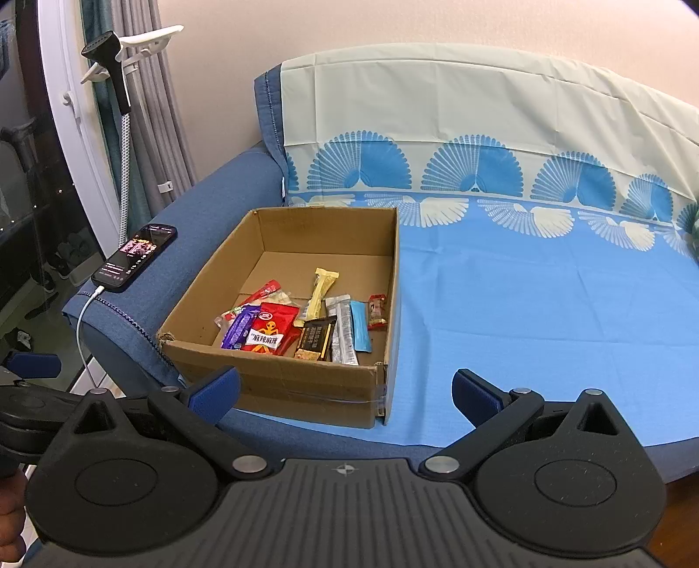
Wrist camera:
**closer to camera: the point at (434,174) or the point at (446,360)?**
Checking the point at (434,174) against the point at (446,360), the one with less depth is the point at (446,360).

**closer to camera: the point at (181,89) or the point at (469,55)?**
Checking the point at (181,89) against the point at (469,55), the one with less depth is the point at (469,55).

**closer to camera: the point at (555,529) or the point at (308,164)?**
Checking the point at (555,529) against the point at (308,164), the one with less depth is the point at (555,529).

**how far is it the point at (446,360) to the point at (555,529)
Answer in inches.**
The direct distance between the point at (446,360) and the point at (555,529) works out to 17.3 in.

